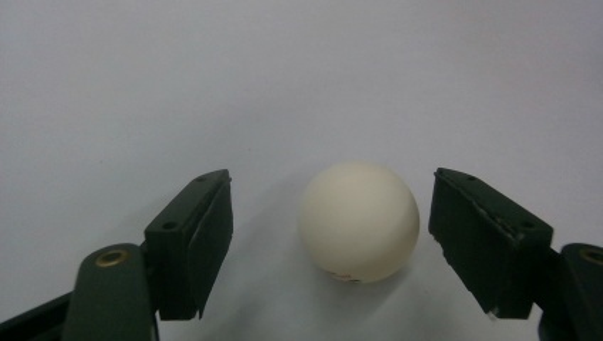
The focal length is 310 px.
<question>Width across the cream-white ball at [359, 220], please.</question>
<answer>About 3.7 cm.</answer>
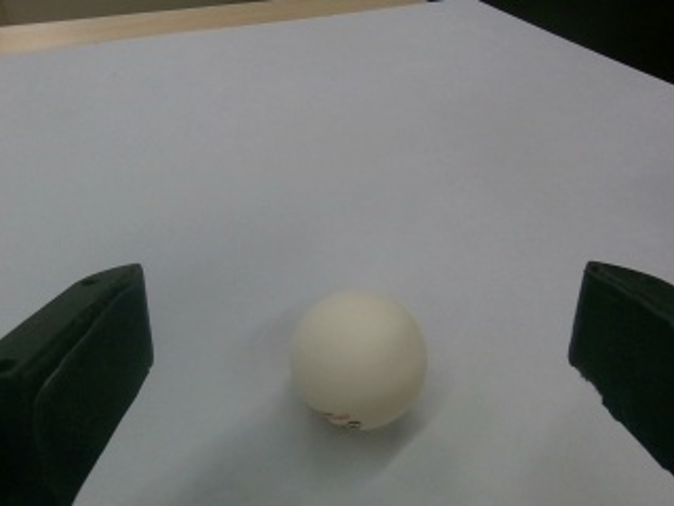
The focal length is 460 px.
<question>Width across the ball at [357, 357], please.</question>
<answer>About 3.7 cm.</answer>
